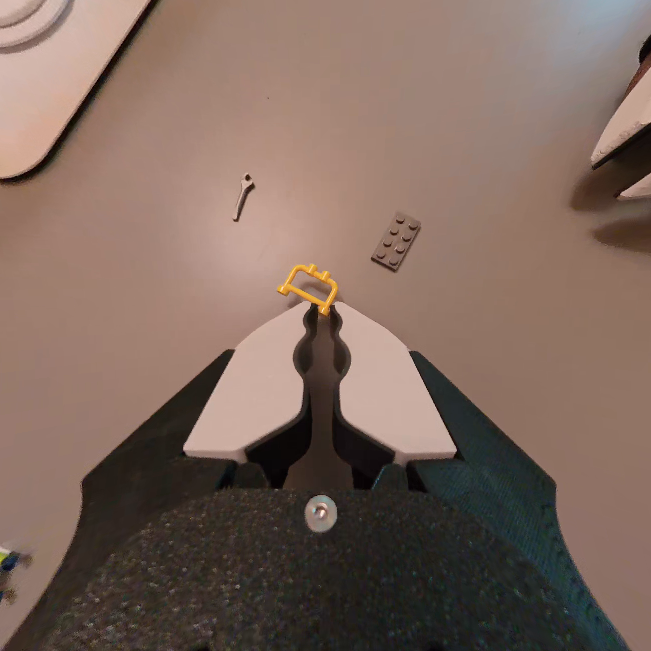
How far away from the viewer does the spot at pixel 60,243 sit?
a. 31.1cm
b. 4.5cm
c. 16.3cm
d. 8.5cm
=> c.
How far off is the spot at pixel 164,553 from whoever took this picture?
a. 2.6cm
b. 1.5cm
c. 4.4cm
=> c.
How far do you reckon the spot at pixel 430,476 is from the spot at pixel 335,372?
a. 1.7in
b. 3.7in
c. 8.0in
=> b.
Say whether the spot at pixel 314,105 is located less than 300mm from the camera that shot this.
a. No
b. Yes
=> b.
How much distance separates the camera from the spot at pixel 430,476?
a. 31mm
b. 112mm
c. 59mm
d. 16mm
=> c.
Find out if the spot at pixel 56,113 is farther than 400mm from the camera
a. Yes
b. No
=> b.
